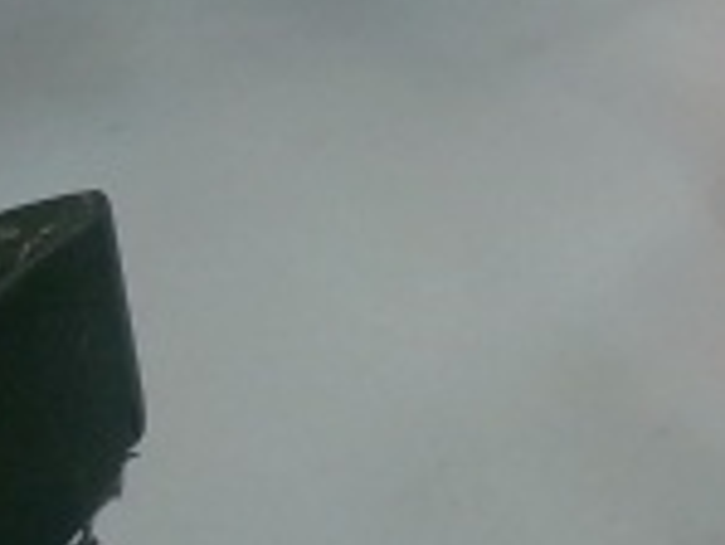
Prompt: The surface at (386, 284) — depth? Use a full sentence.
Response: From where the picture was taken, the surface at (386, 284) is about 9.1 inches away.

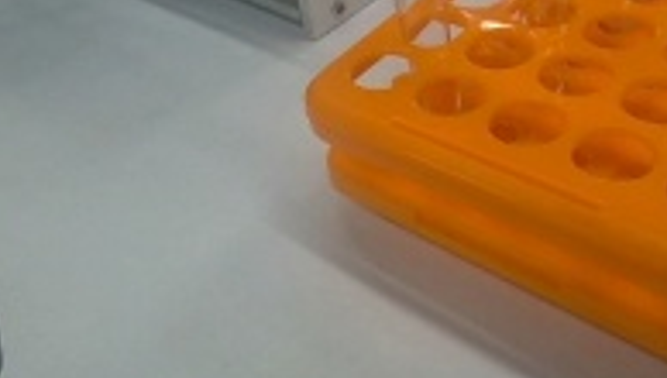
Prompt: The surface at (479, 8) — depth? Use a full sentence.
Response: From where the picture was taken, the surface at (479, 8) is about 8.7 inches away.

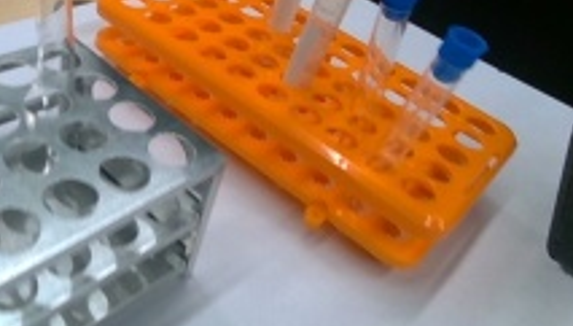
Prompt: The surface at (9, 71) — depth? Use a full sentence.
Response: From where the picture was taken, the surface at (9, 71) is about 9.2 inches away.

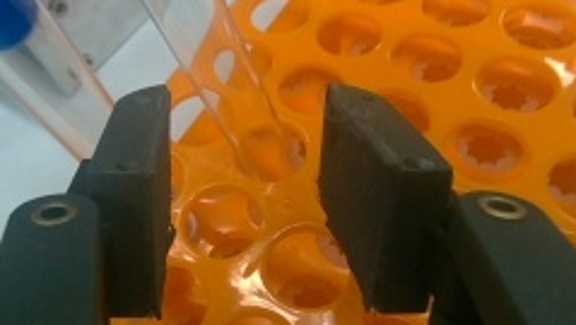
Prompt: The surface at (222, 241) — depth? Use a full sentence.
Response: From where the picture was taken, the surface at (222, 241) is about 4.8 inches away.

